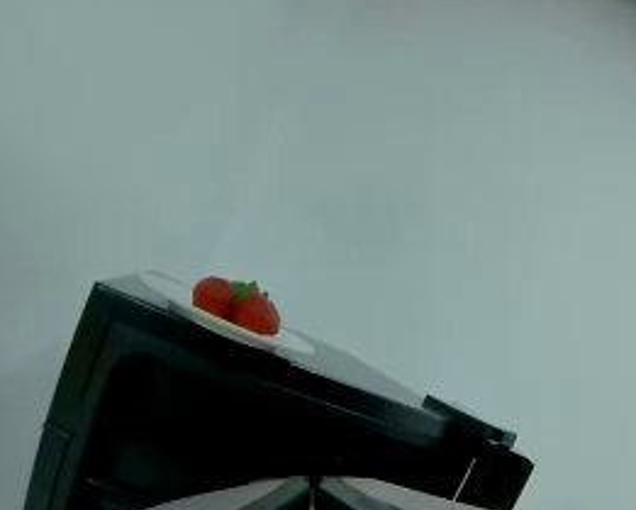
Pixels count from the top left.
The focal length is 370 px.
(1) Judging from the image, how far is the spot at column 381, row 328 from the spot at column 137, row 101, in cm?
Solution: 77.6 cm
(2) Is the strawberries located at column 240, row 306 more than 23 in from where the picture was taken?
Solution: no
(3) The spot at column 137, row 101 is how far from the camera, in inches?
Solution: 26.6 in
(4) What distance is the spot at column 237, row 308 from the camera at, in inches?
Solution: 10.3 in
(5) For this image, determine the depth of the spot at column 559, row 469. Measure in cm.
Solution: 83.9 cm
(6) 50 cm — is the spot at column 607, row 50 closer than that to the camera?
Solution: no
